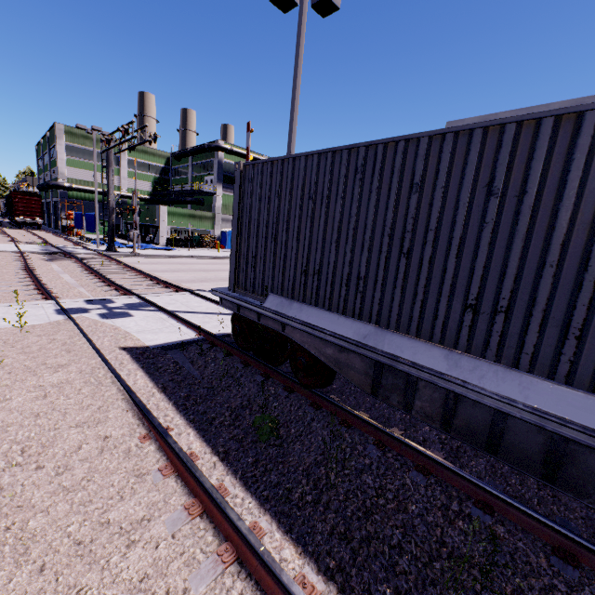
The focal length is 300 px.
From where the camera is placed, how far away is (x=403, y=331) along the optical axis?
12.5 ft

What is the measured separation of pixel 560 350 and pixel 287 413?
11.9 feet

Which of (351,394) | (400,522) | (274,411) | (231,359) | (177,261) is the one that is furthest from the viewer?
(177,261)

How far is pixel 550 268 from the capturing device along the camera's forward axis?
8.91ft

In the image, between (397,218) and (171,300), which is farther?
(171,300)

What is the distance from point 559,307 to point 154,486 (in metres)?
4.41

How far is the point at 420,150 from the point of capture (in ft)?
11.3

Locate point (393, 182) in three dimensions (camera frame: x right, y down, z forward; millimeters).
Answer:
(1202, -1434, 3715)

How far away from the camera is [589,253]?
99.5 inches

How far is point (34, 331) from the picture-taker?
6938 mm

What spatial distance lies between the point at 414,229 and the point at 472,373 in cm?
174

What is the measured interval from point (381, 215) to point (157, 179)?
5803cm

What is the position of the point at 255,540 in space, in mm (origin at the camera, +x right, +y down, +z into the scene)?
(-360, 2072, 2535)

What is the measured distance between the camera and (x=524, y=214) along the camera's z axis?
9.25 feet

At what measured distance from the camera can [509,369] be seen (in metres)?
2.96

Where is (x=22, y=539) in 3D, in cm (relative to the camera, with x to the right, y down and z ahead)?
(-236, 208, 256)

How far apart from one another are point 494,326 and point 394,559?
96.3 inches

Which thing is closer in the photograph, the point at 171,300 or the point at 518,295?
the point at 518,295

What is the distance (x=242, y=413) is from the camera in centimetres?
489

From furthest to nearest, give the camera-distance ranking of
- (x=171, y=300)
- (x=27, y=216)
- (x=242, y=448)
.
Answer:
(x=27, y=216), (x=171, y=300), (x=242, y=448)

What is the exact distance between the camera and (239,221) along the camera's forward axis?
6.12 m

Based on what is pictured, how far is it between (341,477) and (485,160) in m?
3.95

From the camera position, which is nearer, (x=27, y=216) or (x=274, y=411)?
(x=274, y=411)
